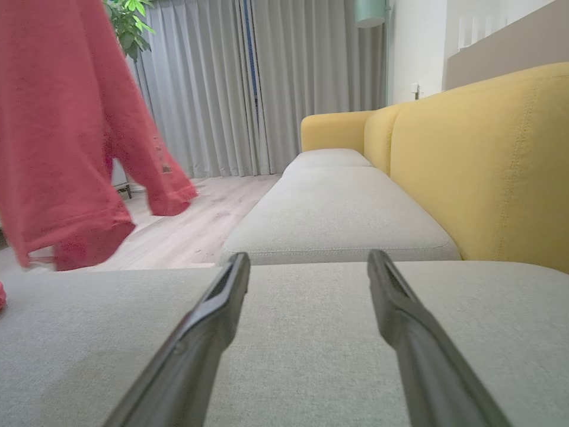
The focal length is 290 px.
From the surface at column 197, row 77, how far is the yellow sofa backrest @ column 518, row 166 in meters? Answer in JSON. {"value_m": 3.85}
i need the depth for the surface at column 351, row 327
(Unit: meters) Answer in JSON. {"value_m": 0.30}
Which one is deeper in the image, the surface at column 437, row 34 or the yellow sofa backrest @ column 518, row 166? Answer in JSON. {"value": "surface at column 437, row 34"}
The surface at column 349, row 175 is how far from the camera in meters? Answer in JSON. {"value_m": 1.29}
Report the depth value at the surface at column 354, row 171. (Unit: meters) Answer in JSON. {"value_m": 1.38}
